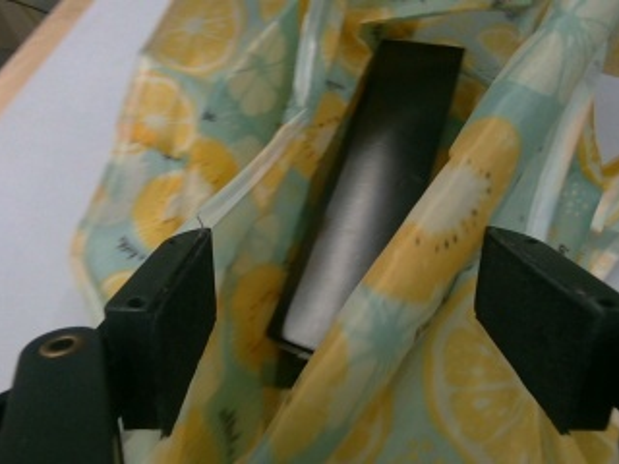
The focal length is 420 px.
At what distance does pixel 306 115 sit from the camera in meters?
0.199

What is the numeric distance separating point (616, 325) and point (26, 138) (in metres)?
0.407

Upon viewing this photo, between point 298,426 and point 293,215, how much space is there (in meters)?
0.113

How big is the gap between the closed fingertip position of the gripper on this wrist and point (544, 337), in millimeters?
52

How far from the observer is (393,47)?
0.234 metres

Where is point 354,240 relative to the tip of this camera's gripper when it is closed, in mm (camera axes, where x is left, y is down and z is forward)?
(-13, -4, 80)

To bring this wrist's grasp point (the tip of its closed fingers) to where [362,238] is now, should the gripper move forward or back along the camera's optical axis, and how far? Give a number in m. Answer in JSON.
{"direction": "forward", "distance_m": 0.079}

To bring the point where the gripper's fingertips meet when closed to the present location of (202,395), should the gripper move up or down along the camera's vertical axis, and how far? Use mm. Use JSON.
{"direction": "down", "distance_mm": 46}

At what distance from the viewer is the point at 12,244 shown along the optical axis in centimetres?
29.2

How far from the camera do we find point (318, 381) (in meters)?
0.094

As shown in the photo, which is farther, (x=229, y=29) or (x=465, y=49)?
(x=465, y=49)

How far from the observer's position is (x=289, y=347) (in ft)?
0.582

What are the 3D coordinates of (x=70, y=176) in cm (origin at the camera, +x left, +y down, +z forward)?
(18.1, -4.2, 31.3)

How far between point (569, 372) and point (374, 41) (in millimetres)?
208

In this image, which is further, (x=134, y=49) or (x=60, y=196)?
(x=134, y=49)

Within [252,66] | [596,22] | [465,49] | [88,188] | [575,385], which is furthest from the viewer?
[88,188]

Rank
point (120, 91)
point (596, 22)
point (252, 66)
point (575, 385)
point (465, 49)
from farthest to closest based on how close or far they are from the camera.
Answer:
point (120, 91)
point (465, 49)
point (252, 66)
point (596, 22)
point (575, 385)

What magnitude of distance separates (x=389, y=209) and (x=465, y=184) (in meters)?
0.094

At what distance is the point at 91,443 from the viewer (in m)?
0.048

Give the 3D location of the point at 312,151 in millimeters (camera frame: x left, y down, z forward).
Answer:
(-1, -39, 206)

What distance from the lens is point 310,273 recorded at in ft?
0.622

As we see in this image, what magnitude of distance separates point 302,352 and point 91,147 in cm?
25.1

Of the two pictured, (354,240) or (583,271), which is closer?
(583,271)

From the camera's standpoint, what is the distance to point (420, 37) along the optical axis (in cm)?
23.0

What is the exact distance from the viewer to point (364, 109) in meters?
0.222

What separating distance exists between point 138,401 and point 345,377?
4.4 centimetres

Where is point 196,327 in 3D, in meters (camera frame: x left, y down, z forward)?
(0.024, 0.021, 0.090)
